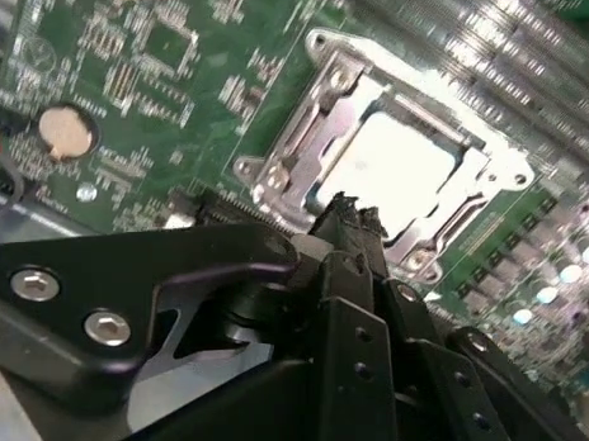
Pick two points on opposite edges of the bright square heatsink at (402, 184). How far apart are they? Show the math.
Real span ≈ 4.2 cm
Edge pixels: (342, 154), (436, 202)
Span in pixels = √((436 - 342)² + (202 - 154)²) = 106 px
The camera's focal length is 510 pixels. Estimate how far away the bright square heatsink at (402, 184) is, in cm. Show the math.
Depth = focal length × real span / span in pixels = 510 × 4.2 / 106 = 20.2 cm
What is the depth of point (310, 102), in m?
0.181
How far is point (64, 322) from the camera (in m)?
0.068
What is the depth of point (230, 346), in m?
0.107
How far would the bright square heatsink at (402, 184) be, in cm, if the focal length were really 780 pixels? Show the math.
Depth = focal length × real span / span in pixels = 780 × 4.2 / 106 = 30.9 cm
